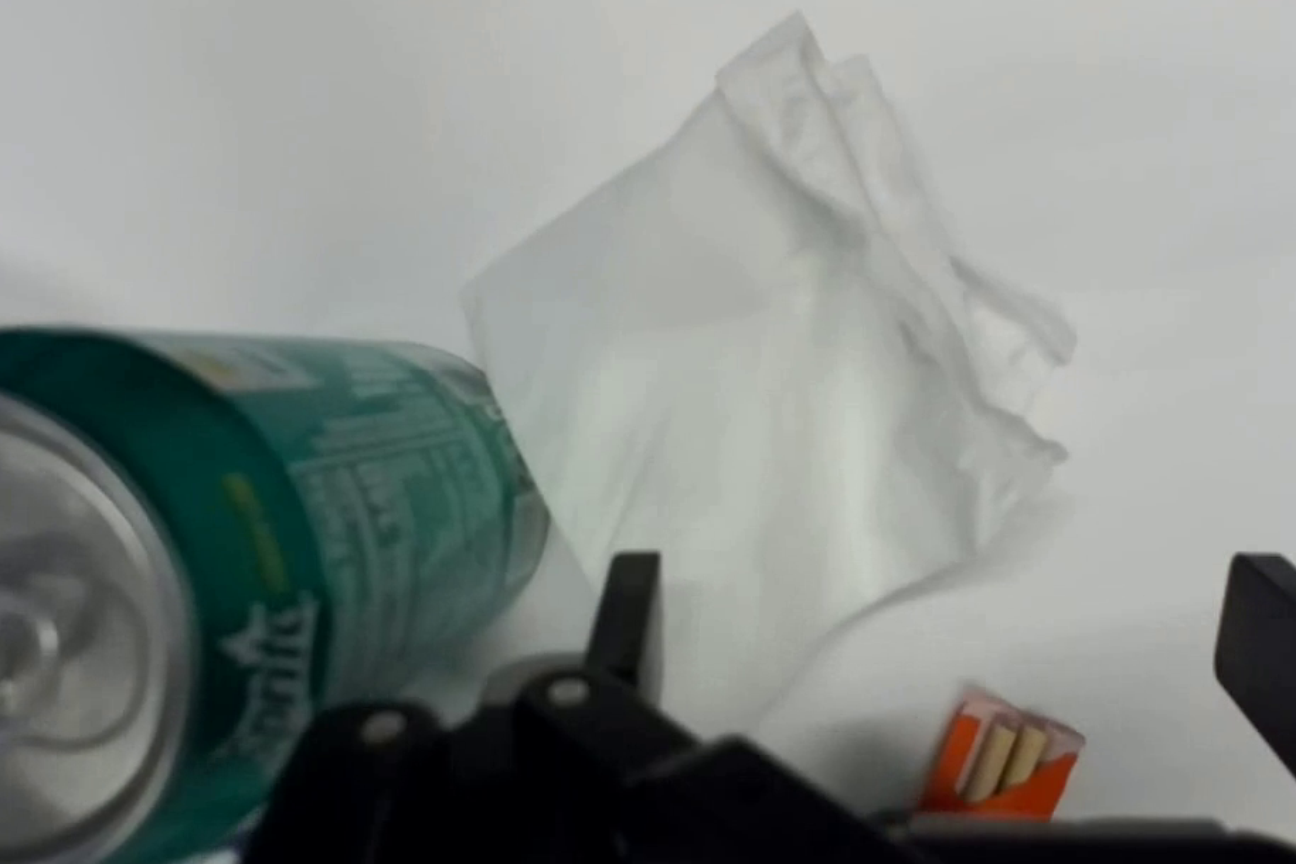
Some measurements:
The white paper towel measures 0.09 m across.
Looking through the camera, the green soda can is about 0.10 m away.
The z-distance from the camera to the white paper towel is 0.19 m.
